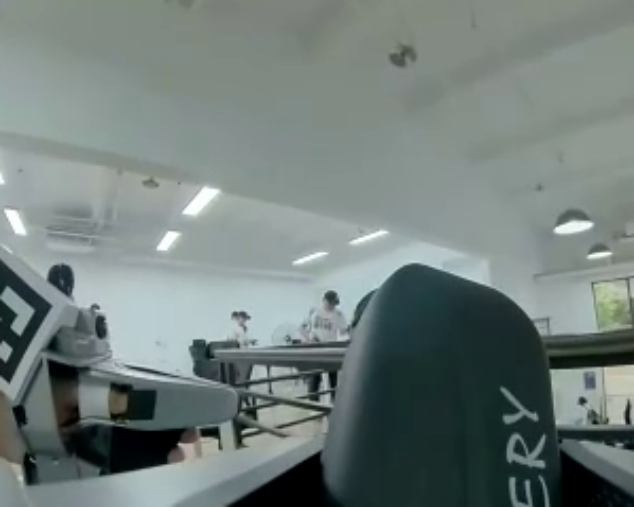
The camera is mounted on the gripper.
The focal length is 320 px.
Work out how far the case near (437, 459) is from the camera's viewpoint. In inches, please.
2.8in

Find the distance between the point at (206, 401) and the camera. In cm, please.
20.3cm

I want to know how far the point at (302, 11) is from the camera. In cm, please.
246.6cm

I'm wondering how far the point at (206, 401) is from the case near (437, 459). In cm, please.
17.2cm

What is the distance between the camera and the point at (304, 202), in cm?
293.2cm

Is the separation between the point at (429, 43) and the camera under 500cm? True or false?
true

